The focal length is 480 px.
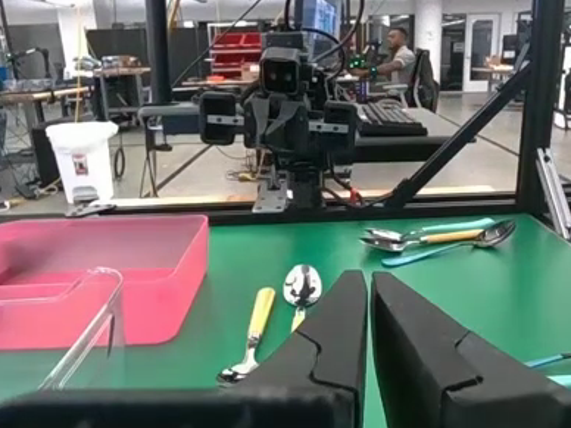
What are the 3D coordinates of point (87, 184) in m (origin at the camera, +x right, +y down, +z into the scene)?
(-1.498, -0.225, 3.752)

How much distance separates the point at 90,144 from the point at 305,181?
3308mm

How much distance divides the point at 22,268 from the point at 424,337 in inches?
24.80

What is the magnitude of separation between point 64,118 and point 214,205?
4.560 metres

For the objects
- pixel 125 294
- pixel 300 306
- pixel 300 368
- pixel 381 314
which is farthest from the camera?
pixel 300 306

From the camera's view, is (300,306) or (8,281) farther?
(8,281)

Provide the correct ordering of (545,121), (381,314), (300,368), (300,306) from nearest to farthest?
(300,368)
(381,314)
(300,306)
(545,121)

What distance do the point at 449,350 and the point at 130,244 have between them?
0.570 m

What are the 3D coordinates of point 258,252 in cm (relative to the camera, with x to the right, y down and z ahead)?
(-3.4, 5.0, 63.2)

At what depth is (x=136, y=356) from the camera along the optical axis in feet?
1.395

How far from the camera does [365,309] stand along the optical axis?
8.4 cm

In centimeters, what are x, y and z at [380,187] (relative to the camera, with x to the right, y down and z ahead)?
(16.7, -4.6, 82.3)

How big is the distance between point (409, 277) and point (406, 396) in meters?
0.481

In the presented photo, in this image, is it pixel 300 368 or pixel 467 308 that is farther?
pixel 467 308

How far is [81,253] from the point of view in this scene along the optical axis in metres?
0.603

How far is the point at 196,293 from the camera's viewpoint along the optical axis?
0.530 metres

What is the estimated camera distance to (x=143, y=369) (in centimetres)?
40.5

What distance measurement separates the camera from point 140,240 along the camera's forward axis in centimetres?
59.4

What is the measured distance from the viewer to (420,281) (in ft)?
1.717

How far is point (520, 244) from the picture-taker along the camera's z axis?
0.602m

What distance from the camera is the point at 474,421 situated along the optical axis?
0.050m

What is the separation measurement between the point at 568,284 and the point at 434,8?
14.651ft

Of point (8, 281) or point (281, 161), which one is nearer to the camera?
point (8, 281)
